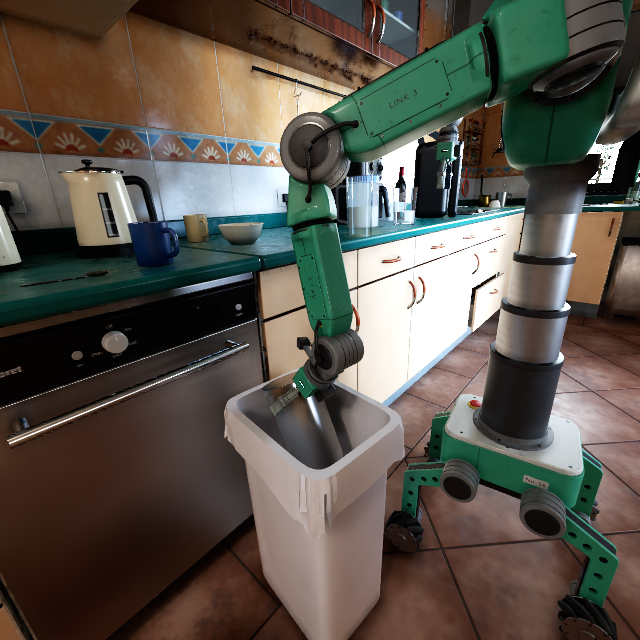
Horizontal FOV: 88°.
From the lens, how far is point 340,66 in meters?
1.55

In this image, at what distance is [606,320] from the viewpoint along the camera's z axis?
2692 millimetres

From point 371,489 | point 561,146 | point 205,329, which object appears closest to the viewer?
point 561,146

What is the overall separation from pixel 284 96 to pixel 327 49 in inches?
10.98

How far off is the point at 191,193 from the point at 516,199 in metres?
3.35

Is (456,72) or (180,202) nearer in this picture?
(456,72)

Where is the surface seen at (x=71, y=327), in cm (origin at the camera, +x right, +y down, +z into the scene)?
(-42.8, 1.3, 56.7)

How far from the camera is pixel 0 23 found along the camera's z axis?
0.86 m

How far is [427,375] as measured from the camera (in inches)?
77.66

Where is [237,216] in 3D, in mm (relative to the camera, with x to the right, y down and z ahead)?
(-368, -462, 1467)

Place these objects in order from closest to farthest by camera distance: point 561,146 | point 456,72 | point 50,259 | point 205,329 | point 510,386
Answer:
point 456,72 < point 561,146 < point 205,329 < point 510,386 < point 50,259

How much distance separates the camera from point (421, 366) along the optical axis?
1.76 m

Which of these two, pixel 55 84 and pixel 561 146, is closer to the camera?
pixel 561 146

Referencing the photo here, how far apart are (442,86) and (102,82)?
112.0cm

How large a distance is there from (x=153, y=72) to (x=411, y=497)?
163.2 centimetres

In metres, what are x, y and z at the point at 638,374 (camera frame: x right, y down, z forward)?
(1.835, 0.314, 1.895)

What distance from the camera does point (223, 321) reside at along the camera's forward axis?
79.3 cm

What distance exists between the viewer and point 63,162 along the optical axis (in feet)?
3.30

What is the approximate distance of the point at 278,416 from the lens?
2.380 feet

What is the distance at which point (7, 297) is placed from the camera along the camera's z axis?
1.650 ft

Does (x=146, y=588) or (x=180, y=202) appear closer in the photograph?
(x=146, y=588)

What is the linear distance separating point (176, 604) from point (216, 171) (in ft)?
4.83

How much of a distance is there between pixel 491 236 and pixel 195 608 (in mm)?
2429
